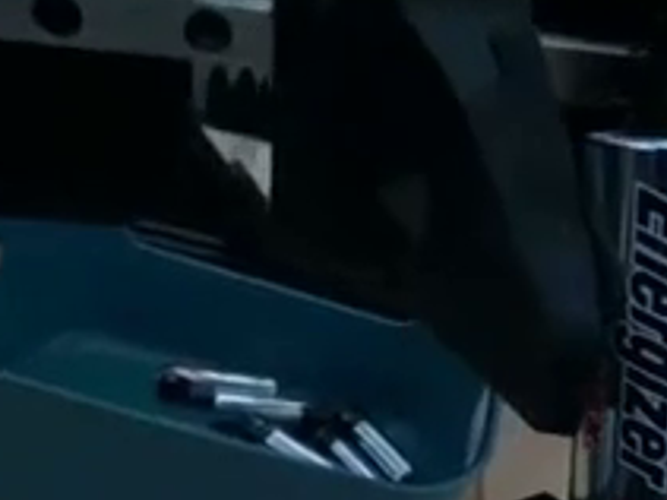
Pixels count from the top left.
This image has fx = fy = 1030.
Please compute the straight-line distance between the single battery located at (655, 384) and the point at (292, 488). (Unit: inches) 10.0 in
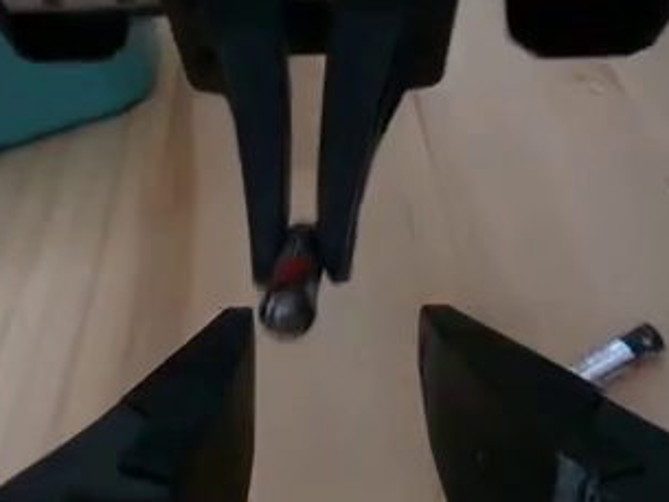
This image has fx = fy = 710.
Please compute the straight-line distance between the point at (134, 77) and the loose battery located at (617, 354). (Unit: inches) 11.8 in
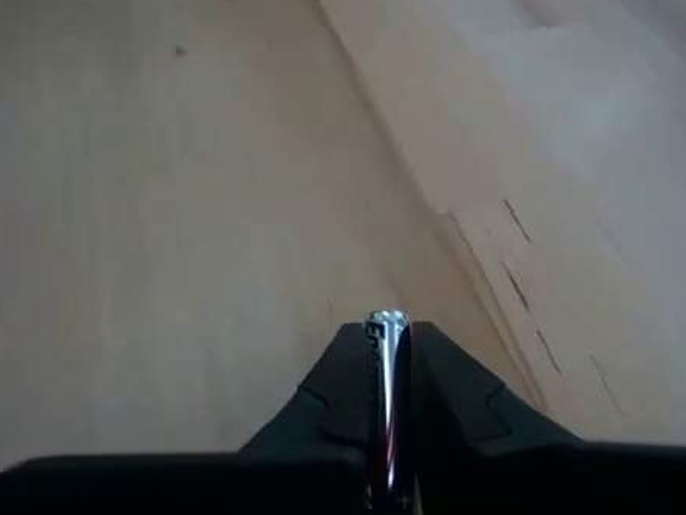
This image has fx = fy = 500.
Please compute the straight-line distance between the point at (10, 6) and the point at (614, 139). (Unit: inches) 7.4 in
